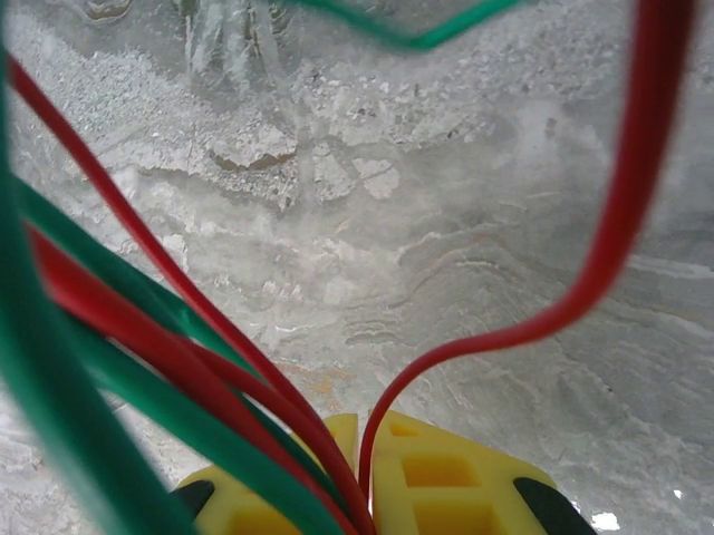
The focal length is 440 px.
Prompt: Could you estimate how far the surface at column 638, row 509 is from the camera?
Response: ~105 millimetres.

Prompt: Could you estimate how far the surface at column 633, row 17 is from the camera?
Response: ~105 millimetres.

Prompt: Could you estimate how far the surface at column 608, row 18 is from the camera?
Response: ~107 millimetres.

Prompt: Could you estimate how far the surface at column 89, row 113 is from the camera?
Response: ~200 millimetres.

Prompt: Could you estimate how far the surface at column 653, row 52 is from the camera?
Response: ~103 millimetres.

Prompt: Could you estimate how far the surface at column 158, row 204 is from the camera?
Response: ~180 millimetres.

